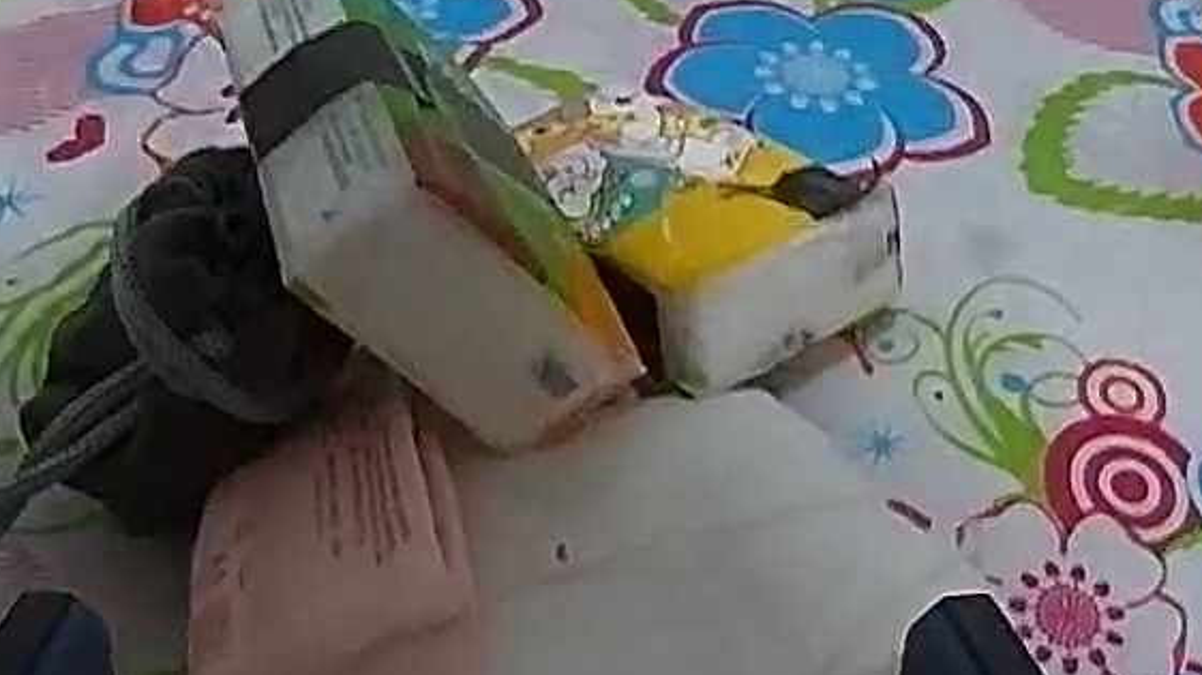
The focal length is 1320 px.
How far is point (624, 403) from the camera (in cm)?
19.5
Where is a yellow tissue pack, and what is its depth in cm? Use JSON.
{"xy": [731, 241], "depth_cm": 20.3}
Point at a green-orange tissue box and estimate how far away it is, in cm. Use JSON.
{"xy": [410, 176], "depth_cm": 16.1}
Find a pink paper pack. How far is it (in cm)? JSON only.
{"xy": [324, 562], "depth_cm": 16.3}
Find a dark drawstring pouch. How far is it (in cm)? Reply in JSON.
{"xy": [196, 326], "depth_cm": 18.5}
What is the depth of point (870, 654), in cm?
13.7
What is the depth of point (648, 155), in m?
0.235
